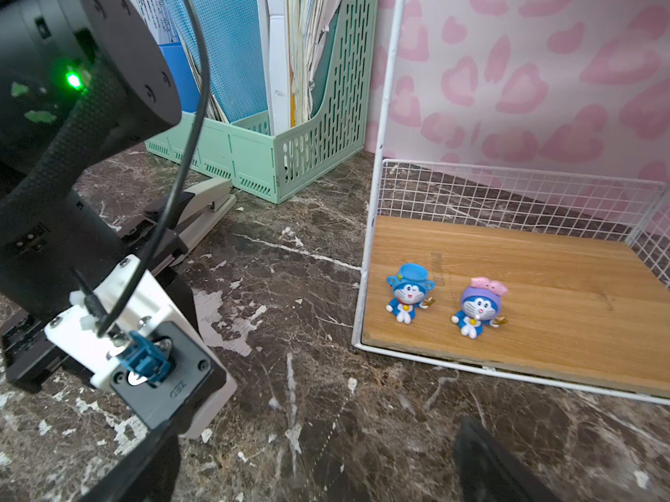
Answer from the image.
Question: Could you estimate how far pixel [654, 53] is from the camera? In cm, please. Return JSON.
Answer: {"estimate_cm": 39.1}

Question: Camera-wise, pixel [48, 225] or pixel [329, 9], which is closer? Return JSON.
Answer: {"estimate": "pixel [48, 225]"}

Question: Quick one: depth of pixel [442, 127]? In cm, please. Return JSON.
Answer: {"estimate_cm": 55.7}

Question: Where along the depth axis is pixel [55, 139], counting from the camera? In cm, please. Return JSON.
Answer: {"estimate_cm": 10.1}

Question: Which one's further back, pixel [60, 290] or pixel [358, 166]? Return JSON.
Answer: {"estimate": "pixel [358, 166]"}

